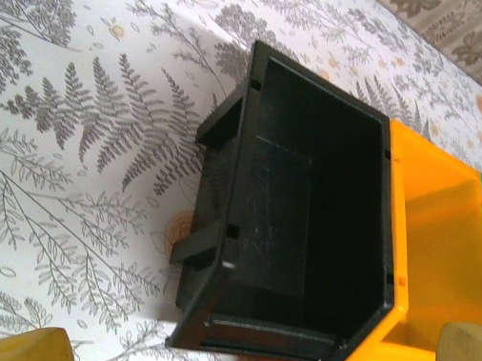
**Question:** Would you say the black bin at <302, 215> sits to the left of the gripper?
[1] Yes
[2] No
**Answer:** [2]

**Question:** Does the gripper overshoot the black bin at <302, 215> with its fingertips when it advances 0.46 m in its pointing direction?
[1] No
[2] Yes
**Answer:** [2]

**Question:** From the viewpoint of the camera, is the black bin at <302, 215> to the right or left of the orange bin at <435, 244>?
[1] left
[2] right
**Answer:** [1]

